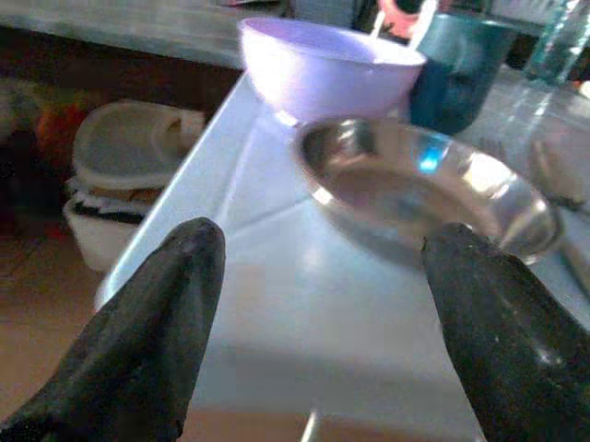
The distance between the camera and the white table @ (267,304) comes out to 14.6cm.
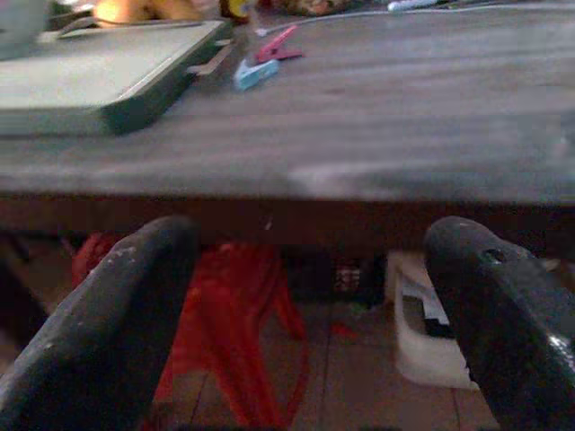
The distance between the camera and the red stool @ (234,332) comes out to 47.3cm.
